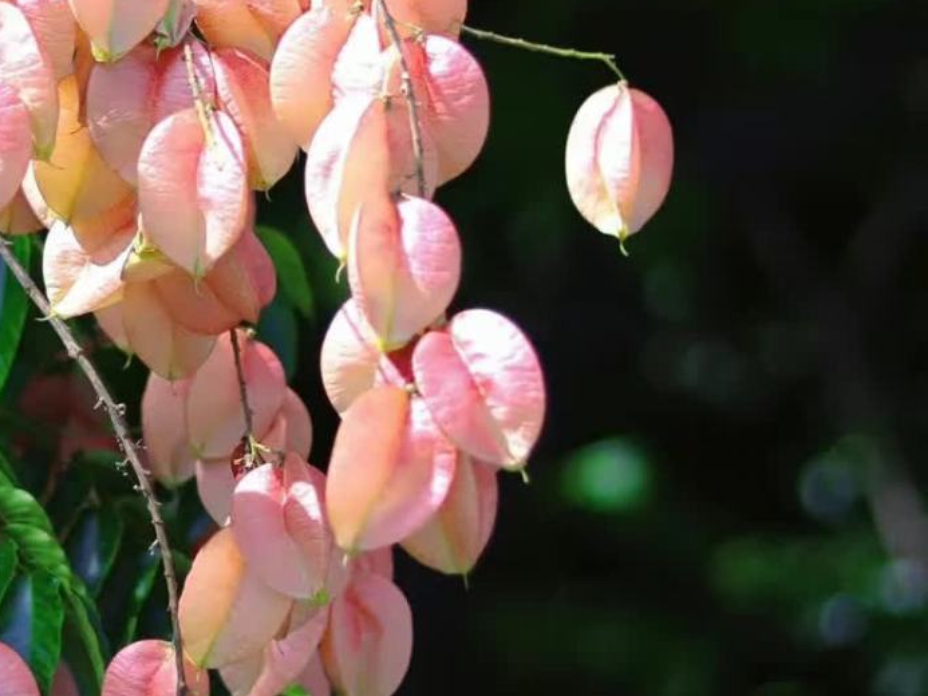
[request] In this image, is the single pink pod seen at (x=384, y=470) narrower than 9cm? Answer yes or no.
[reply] yes
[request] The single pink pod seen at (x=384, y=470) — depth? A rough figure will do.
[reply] approximately 75cm
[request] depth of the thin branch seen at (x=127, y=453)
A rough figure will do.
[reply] approximately 83cm
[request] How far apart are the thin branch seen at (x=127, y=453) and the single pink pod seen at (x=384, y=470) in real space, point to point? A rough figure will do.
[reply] approximately 10cm
